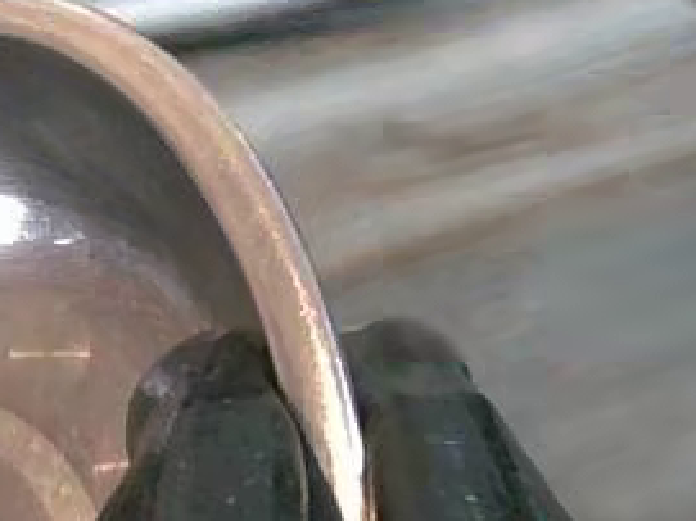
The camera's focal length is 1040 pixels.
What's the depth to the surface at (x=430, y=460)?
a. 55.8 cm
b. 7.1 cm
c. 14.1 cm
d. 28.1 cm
b
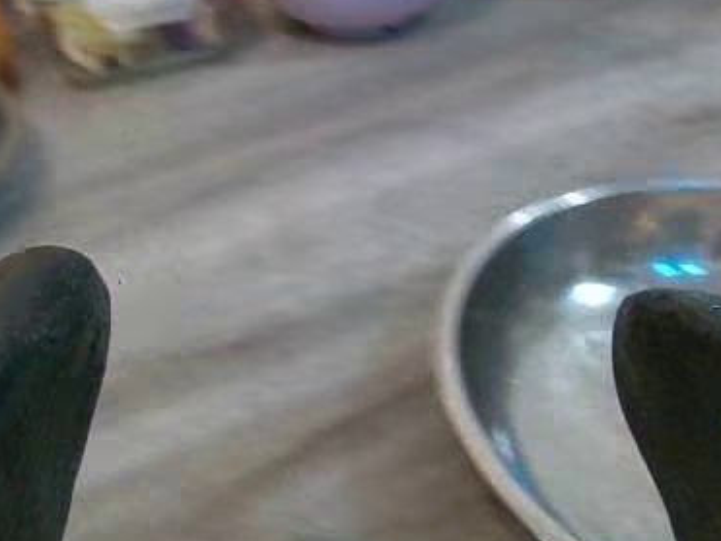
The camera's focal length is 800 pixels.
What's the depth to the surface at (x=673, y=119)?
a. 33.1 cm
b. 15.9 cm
a
